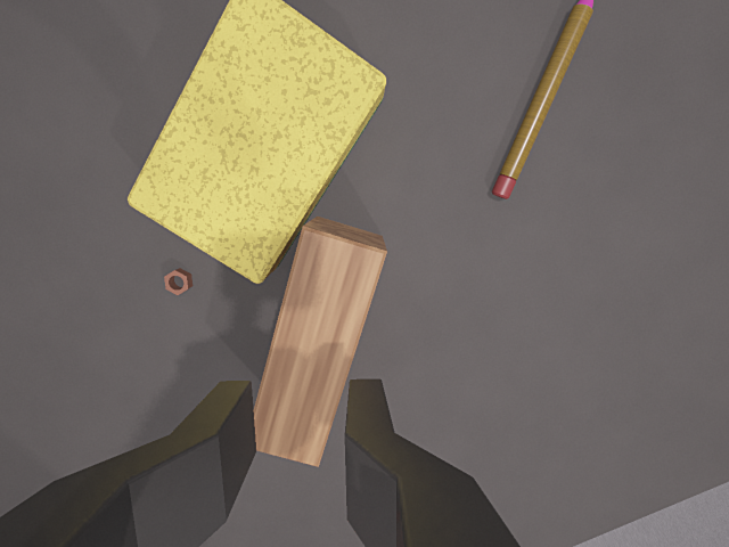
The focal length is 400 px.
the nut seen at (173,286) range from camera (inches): 9.0
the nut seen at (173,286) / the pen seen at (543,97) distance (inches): 8.9
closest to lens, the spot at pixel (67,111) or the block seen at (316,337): block seen at (316,337)
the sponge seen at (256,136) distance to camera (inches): 7.0
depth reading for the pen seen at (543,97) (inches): 7.9
